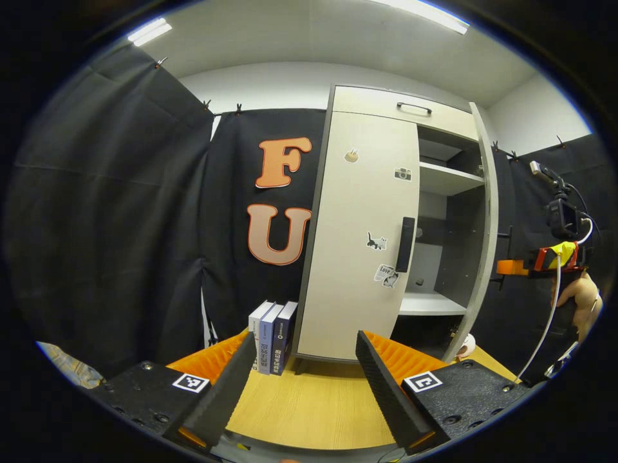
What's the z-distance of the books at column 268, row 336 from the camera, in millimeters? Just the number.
532

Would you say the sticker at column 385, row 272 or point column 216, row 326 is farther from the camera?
point column 216, row 326

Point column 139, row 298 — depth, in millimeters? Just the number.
580

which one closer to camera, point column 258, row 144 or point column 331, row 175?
point column 331, row 175

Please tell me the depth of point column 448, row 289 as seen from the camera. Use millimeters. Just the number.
614

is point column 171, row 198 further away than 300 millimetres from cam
Yes

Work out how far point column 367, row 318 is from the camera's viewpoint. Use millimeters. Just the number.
490

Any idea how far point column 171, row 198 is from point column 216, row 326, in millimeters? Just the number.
837

